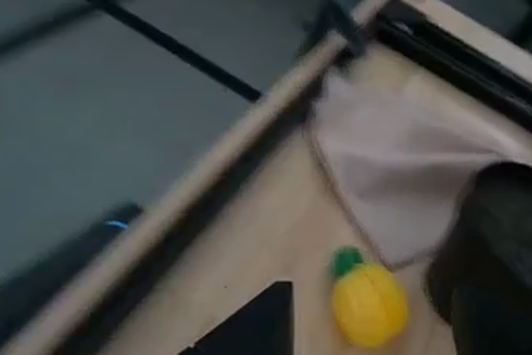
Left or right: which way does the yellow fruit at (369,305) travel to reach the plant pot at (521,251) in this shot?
Right.
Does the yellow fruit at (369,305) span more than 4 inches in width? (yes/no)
No.
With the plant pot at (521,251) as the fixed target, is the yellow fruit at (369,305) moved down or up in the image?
Up.
